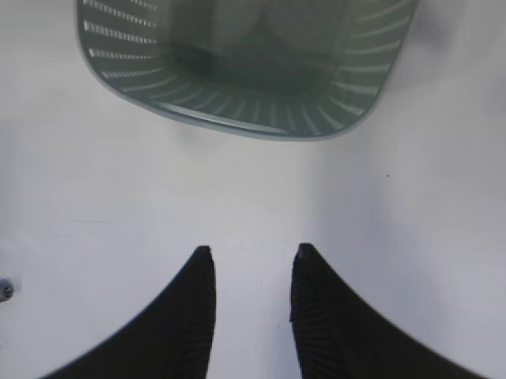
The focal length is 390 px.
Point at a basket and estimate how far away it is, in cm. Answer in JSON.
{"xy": [236, 110], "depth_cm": 22.9}
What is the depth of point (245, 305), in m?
0.300
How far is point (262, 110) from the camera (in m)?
0.241
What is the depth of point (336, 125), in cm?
19.6
